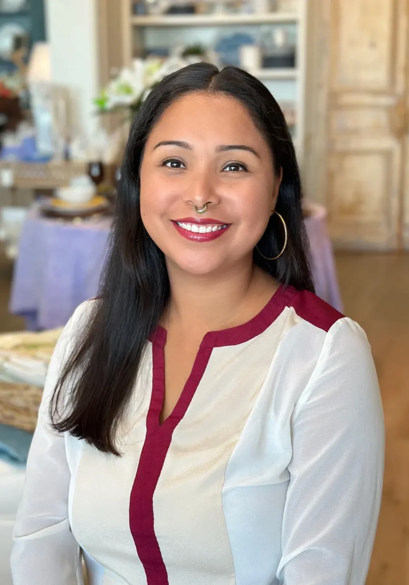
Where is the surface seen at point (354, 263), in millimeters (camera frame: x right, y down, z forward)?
(1159, -224, 5828)

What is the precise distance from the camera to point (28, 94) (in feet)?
20.5

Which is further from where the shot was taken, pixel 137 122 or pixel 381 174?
pixel 381 174

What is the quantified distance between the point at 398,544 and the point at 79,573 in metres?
1.38

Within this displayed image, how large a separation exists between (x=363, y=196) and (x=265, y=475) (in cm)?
538

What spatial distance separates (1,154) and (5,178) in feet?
1.45

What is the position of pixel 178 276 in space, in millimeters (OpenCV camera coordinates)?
(-42, -26, 1209)

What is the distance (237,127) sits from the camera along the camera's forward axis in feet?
3.55

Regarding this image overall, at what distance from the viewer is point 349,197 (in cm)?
620

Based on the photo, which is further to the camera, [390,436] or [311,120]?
[311,120]

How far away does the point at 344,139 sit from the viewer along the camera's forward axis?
20.0ft

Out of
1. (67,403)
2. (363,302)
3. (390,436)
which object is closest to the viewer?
(67,403)

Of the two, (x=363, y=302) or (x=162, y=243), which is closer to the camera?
(x=162, y=243)

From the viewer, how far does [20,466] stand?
57.6 inches

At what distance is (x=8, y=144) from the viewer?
491 cm

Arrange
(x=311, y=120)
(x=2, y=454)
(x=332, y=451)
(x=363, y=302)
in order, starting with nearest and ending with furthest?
1. (x=332, y=451)
2. (x=2, y=454)
3. (x=363, y=302)
4. (x=311, y=120)

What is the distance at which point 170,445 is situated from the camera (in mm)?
1080

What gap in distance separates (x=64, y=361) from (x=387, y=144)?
5253mm

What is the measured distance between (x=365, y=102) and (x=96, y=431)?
5328 millimetres

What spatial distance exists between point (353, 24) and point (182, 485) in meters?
5.49

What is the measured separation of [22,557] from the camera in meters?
1.18

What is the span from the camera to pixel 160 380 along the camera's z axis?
3.83 ft

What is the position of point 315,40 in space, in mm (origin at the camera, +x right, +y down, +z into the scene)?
(870, -1973, 5910)
